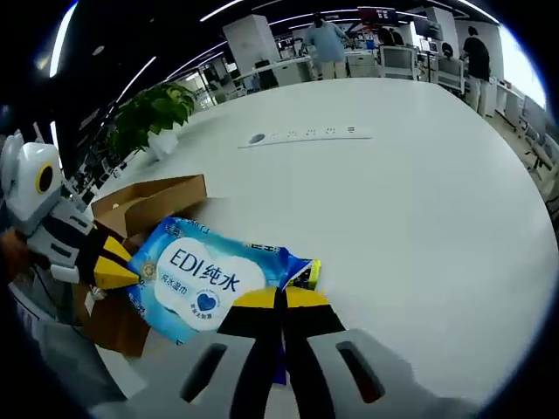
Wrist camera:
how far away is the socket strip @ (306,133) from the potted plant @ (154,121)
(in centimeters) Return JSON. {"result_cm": 51.2}
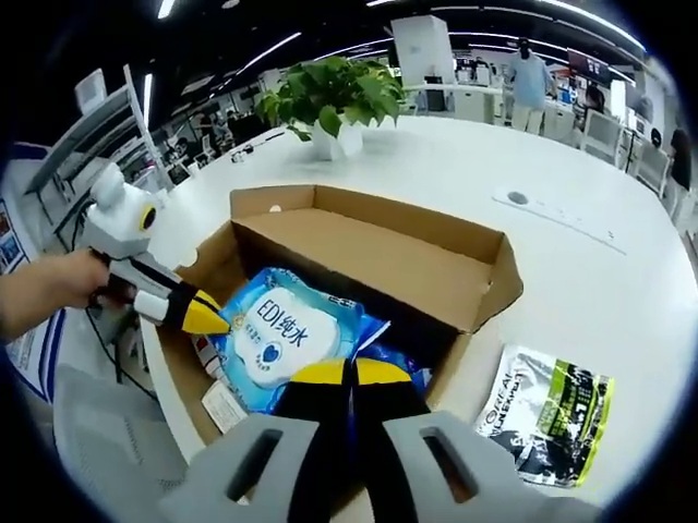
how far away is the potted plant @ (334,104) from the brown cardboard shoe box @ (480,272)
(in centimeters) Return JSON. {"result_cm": 46.7}
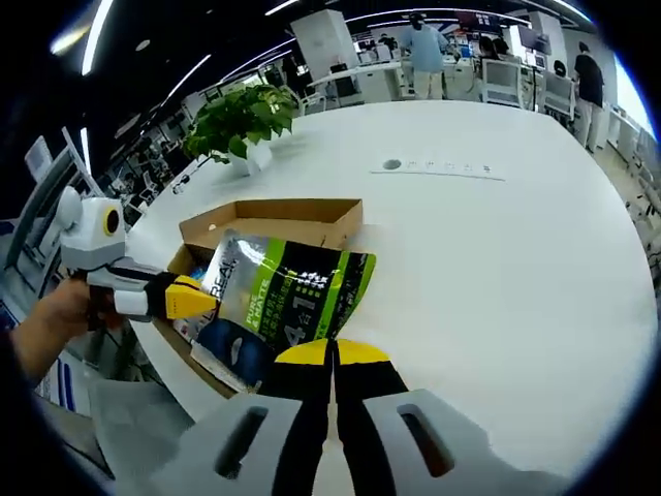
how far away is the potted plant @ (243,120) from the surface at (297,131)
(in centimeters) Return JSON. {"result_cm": 35.9}
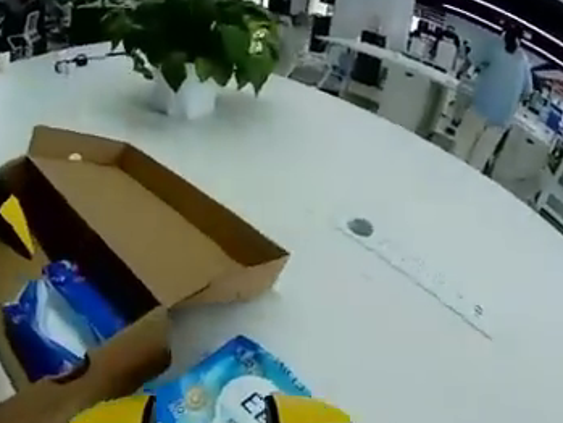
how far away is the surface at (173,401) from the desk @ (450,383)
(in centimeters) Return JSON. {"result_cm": 28.7}
